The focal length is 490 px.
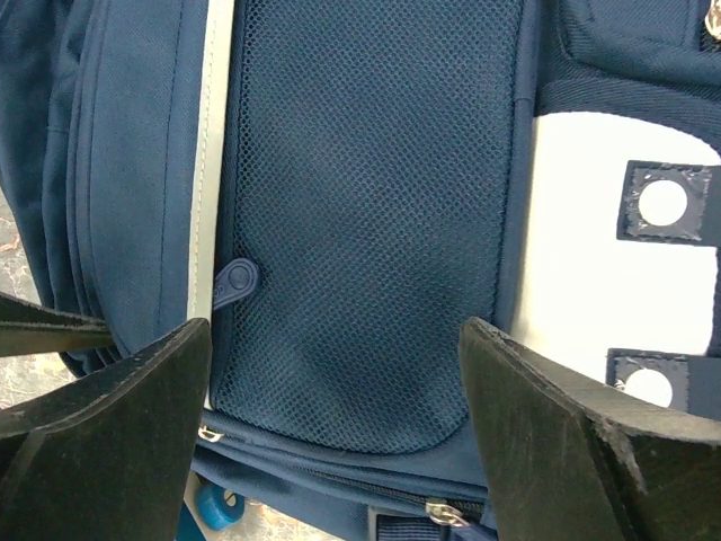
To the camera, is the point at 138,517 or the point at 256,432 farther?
the point at 256,432

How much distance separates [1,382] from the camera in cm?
31.2

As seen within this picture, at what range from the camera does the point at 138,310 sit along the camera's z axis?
0.595 feet

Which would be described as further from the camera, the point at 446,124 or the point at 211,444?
the point at 211,444

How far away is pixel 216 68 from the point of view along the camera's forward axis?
0.161m

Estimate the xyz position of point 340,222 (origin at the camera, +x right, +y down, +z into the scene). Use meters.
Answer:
(-0.007, -0.015, 0.158)

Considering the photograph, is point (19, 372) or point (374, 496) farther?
point (19, 372)

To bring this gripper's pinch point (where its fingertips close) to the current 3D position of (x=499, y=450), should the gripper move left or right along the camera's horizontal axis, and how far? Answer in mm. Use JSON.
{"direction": "right", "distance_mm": 40}

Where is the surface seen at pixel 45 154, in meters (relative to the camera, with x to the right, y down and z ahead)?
(-0.138, -0.051, 0.206)

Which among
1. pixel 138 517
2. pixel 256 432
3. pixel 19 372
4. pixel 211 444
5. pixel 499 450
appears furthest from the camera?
pixel 19 372

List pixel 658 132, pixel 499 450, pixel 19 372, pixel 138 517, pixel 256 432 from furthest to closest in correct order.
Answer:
pixel 19 372, pixel 256 432, pixel 658 132, pixel 499 450, pixel 138 517

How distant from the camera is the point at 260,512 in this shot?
0.276 meters

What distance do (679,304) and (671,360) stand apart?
0.017 m

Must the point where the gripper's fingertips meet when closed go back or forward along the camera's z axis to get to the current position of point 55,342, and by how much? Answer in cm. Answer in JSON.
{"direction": "forward", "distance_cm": 2.8}

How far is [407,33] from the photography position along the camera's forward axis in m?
0.154

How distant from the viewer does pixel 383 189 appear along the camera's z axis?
154 millimetres

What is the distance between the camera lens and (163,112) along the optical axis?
0.173 metres

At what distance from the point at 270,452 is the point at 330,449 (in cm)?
2.6

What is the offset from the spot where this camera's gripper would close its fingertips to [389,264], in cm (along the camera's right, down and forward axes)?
(1.7, -1.9, 0.6)

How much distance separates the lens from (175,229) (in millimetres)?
170

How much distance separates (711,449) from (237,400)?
0.147 meters

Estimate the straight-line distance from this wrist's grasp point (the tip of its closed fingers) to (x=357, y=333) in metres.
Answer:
0.011

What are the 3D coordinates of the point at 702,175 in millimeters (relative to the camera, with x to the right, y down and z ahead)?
(100, -28, 146)

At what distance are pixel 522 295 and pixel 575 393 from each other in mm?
72

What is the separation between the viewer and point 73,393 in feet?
0.281

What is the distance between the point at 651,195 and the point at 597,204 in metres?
0.015

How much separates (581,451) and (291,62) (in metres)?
0.141
